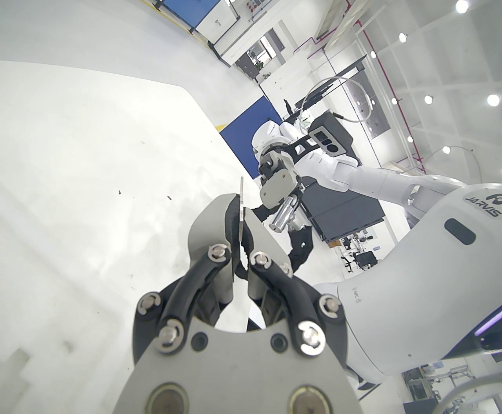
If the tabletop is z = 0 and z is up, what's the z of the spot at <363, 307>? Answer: approximately 20.3 cm
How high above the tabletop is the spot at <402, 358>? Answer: approximately 22.9 cm
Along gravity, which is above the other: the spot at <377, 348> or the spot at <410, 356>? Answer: the spot at <410, 356>
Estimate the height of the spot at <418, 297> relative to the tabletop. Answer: approximately 30.0 cm
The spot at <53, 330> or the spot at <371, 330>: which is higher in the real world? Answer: the spot at <371, 330>
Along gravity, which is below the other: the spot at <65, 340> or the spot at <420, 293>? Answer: the spot at <65, 340>
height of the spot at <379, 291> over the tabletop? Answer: approximately 24.4 cm
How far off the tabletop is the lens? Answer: approximately 25.6 cm
